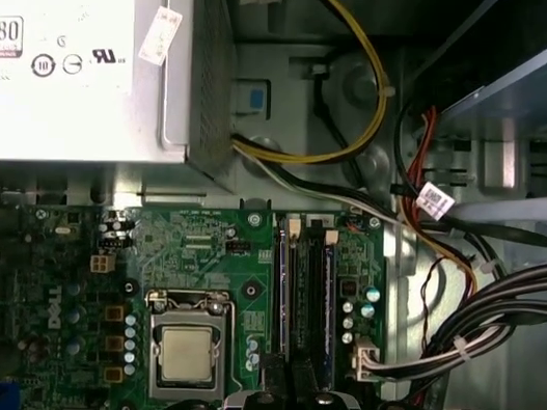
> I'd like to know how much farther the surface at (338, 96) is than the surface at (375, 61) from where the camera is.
2.2 inches.
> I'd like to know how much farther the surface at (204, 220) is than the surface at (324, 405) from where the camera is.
5.8 inches.
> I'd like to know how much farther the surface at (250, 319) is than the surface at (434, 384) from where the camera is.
2.1 inches.
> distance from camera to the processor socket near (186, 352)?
9.5 inches.
